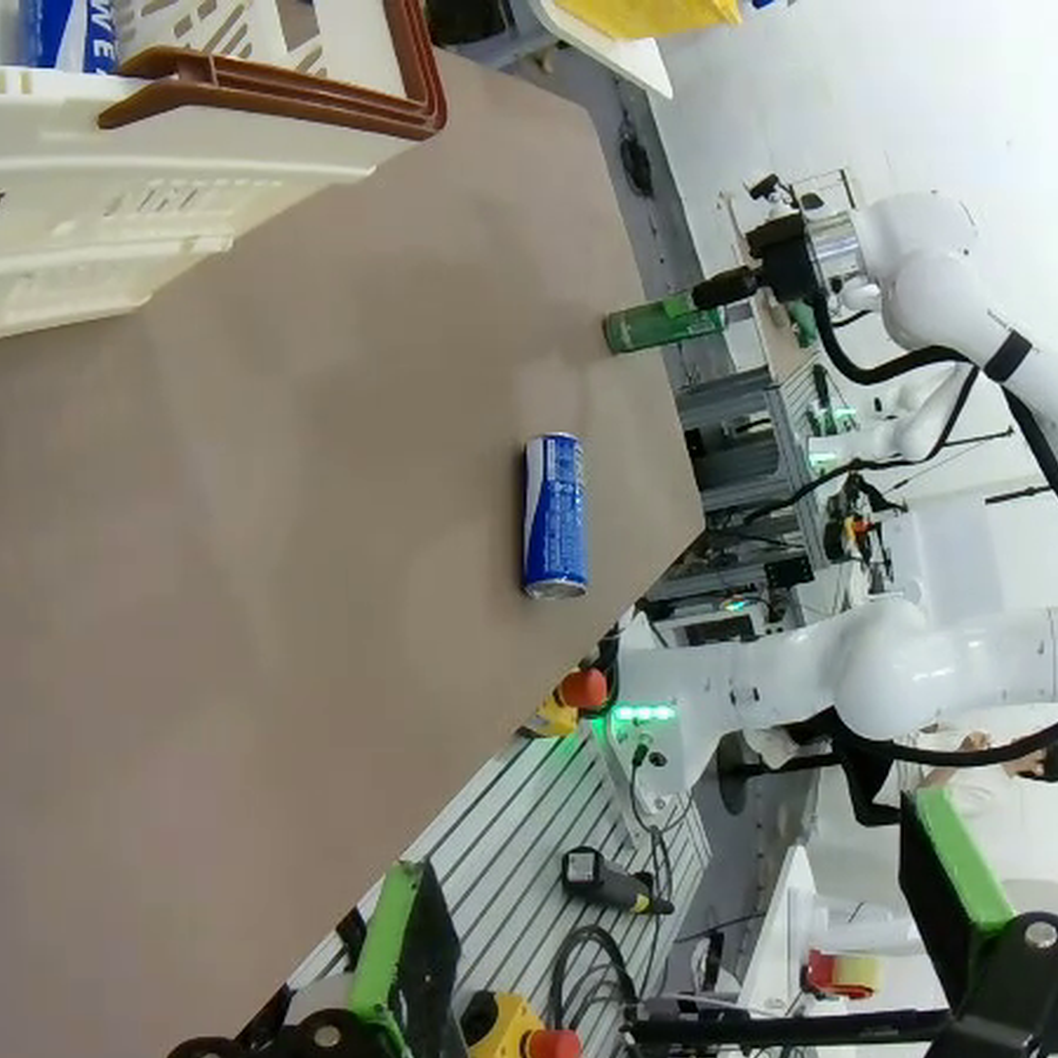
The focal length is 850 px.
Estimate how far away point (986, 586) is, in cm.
278.9
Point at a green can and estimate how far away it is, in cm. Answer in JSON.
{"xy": [661, 327], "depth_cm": 93.2}
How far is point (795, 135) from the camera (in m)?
3.93
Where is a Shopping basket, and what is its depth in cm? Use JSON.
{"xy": [137, 165], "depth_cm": 20.7}
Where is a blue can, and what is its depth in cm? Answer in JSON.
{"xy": [558, 518], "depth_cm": 68.7}
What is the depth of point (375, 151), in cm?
28.9
